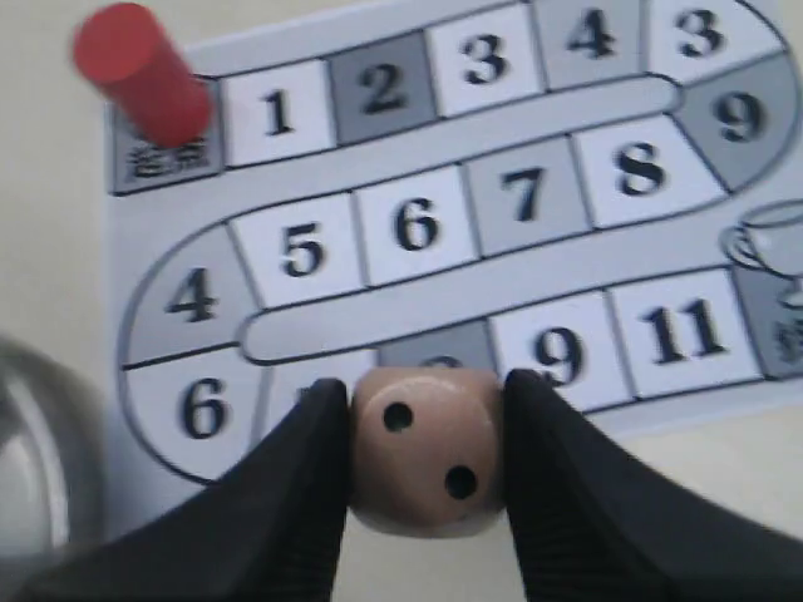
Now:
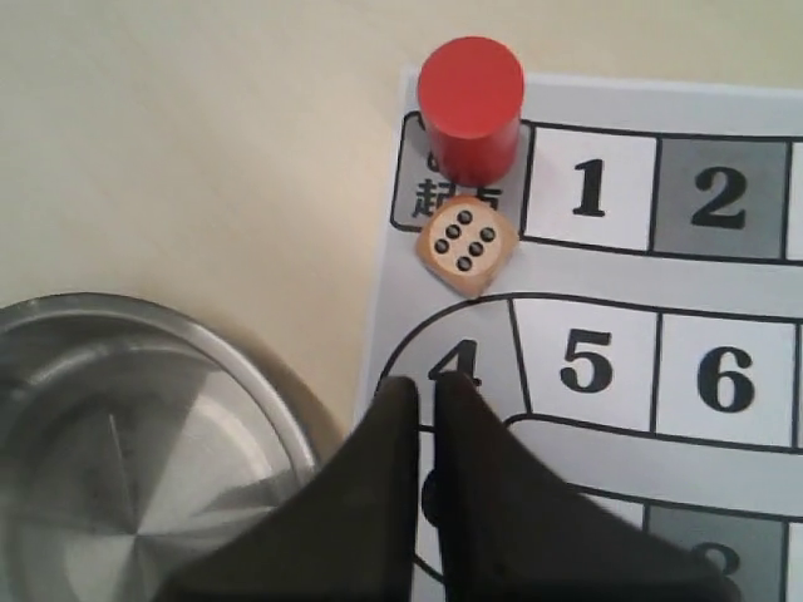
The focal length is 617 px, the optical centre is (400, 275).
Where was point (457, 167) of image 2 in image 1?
[138, 116]
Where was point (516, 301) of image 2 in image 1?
[232, 222]
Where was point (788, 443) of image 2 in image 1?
[475, 255]
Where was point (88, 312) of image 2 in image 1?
out of view
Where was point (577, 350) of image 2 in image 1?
[292, 244]
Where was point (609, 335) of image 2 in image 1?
[313, 224]
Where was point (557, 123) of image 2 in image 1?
[236, 71]
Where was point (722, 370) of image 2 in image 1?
[409, 218]
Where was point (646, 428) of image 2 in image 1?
[363, 285]
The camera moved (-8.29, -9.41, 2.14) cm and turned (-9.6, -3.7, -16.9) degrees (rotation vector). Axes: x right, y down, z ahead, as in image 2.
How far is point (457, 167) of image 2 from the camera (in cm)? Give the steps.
Match in image 1: (138, 116)
Lens distortion: small
Without the rotation = (138, 116) rotated by (9.6, 3.7, 16.9) degrees = (242, -63)
Shift in y = -63 - 167 = -230 px
Pixels from centre = -63 - 275 = -338 px
Depth = (focal length * move down - pixels from centre * move ahead) / shift = (617 * (-9.41) - (-338) * 2.14) / (-230) = (-5805.97 - (-723.32)) / (-230) = -5082.65 / (-230) = 22.1 cm
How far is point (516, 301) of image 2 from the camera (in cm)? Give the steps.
Match in image 1: (232, 222)
Lens distortion: small
Without the rotation = (232, 222) rotated by (9.6, 3.7, 16.9) degrees = (307, 76)
Shift in y = 76 - 301 = -225 px
Pixels from centre = 76 - 275 = -199 px
Depth = (focal length * move down - pixels from centre * move ahead) / shift = (617 * (-9.41) - (-199) * 2.14) / (-225) = (-5805.97 - (-425.86)) / (-225) = -5380.11 / (-225) = 23.9 cm
